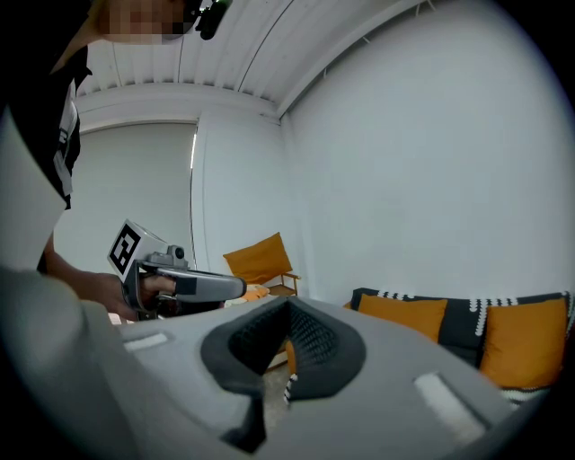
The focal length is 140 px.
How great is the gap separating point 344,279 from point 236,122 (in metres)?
2.121

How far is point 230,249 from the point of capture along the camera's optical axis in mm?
1178

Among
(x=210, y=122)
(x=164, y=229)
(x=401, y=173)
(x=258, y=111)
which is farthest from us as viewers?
(x=258, y=111)

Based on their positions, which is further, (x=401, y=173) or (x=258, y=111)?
(x=258, y=111)

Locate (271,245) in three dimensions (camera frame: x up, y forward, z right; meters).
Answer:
(-0.174, 1.315, -0.163)

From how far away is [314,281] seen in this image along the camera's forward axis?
1407 mm

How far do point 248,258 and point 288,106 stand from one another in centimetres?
204.2

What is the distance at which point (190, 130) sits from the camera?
3.802ft

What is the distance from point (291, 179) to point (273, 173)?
22.7cm

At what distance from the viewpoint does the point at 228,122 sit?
1320 millimetres

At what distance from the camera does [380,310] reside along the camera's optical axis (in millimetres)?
703

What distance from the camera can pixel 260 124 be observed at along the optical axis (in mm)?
1557

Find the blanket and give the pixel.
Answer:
(467, 319)

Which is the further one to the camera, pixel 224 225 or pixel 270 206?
pixel 270 206

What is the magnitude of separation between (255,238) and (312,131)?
1.351 meters

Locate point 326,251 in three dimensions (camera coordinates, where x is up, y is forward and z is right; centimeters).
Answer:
(-22.1, 126.0, 36.5)

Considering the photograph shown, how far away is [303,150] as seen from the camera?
1.479 metres

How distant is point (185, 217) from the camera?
1085mm
